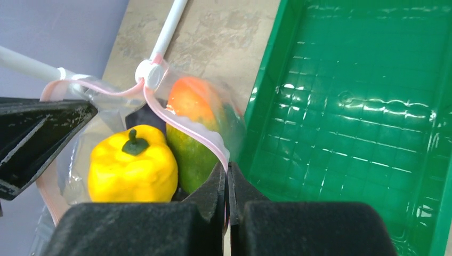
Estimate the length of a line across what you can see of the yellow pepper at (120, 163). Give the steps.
Real size: about 6.7 cm
Endpoints: (90, 163), (176, 163)
Apparent size = 176 - 90 = 86 px
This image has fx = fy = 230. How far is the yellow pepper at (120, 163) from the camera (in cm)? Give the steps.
Depth = focal length * real size / apparent size = 230 * 6.7 / 86 = 17.9 cm
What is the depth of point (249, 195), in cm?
9.2
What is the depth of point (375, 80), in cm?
32.9
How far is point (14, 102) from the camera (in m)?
0.16
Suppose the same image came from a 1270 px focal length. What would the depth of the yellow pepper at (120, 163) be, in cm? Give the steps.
Depth = focal length * real size / apparent size = 1270 * 6.7 / 86 = 98.9 cm
